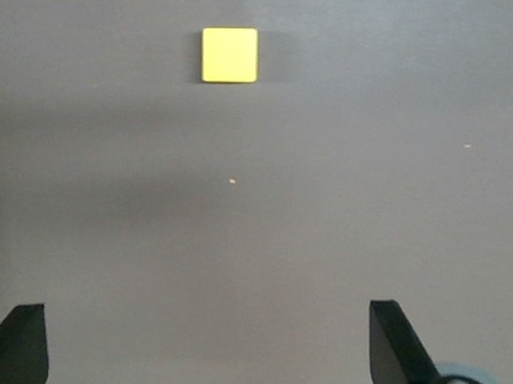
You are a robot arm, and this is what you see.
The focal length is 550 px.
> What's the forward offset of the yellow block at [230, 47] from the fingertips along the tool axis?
35.7cm or so.
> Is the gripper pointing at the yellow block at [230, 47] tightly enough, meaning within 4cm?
no
